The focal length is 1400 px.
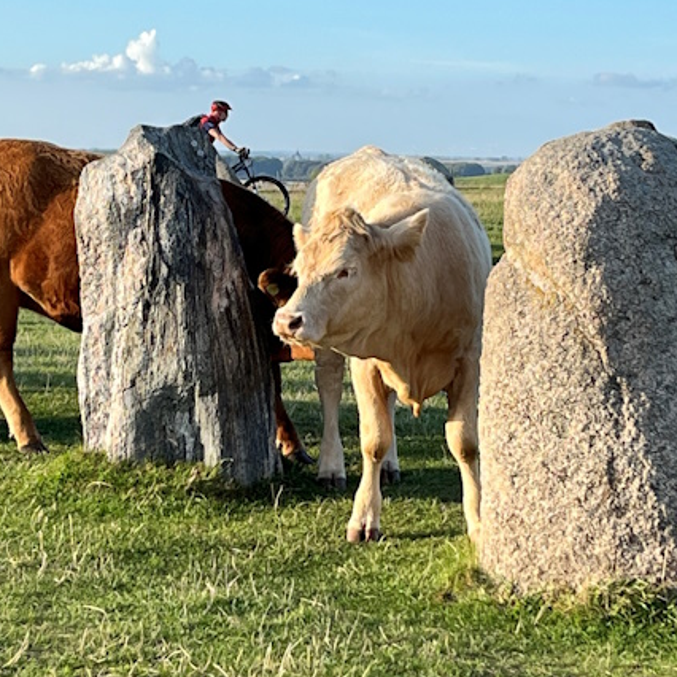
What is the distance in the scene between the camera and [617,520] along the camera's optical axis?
6.62 meters

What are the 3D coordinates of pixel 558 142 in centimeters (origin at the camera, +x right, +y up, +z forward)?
(115, 102, 727)

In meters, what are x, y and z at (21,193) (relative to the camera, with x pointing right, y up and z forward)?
(-2.46, 1.13, 10.83)

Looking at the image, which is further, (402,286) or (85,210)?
(85,210)

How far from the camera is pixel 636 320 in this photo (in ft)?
22.2

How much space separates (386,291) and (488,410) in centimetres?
124

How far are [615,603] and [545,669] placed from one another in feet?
2.03

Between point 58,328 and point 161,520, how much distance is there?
11319 millimetres

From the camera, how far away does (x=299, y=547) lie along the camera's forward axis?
8.26m

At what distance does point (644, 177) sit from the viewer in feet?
22.8

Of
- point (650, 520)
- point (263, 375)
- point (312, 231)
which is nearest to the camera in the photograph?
point (650, 520)

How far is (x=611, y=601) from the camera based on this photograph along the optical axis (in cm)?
658

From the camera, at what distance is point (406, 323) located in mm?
8281

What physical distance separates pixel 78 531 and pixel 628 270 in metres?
3.70

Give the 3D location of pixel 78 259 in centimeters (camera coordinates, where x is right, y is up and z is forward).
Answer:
(-191, 58, 1026)

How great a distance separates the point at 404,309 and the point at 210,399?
1760mm

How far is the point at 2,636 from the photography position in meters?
6.69

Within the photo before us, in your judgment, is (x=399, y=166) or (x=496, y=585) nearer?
(x=496, y=585)

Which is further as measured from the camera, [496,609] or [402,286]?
[402,286]

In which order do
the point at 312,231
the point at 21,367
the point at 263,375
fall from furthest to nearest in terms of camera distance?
1. the point at 21,367
2. the point at 263,375
3. the point at 312,231

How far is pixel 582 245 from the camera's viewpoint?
22.5 feet

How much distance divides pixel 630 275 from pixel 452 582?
182 centimetres

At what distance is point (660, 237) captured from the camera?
6.87 meters
